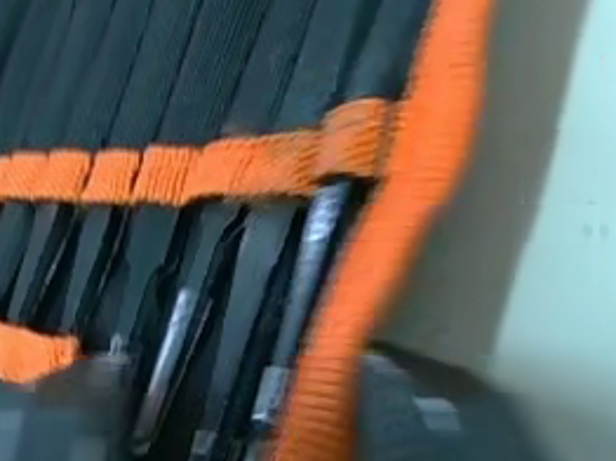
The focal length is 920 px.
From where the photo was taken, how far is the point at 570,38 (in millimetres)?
121

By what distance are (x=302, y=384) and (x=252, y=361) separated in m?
0.02

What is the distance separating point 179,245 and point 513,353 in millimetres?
54

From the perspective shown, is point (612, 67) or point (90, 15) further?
point (90, 15)

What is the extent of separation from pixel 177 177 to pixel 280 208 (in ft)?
0.09

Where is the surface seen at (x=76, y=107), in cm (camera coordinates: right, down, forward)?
(-4.5, -2.4, 17.5)

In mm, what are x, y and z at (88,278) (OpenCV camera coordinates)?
(-37, 8, 152)

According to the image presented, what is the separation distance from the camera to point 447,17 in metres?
0.12

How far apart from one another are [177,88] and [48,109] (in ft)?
0.14

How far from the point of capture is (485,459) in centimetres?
7.5

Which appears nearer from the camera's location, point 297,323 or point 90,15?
point 297,323

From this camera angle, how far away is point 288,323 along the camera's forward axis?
113 millimetres

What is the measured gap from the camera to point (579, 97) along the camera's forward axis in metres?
0.12

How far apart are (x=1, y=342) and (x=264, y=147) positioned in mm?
67

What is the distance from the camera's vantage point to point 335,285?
4.28 inches

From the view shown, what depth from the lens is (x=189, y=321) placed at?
0.13 meters

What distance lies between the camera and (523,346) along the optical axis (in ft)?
0.36

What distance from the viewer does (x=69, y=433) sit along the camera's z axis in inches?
2.95

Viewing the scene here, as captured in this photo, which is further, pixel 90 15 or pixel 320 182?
pixel 90 15

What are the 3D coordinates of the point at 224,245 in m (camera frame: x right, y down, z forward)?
(-0.012, 0.002, 0.130)
